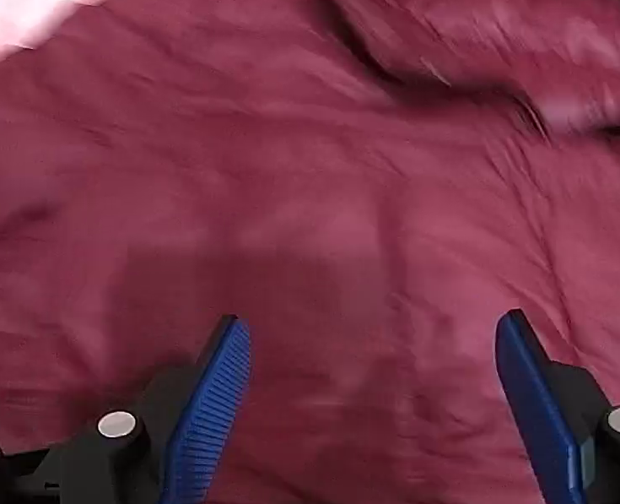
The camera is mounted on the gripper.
Which is nearer to us in this shot, the surface at (312, 263) or the surface at (228, 478)?
surface at (228, 478)
Which one is more distant from the lens: the surface at (341, 378) or the surface at (87, 219)?
surface at (87, 219)
Give me the depth of the surface at (128, 323). Measure in inches.
7.6
Estimate how far from the lens the surface at (481, 291) is. Measure in inches.
7.8
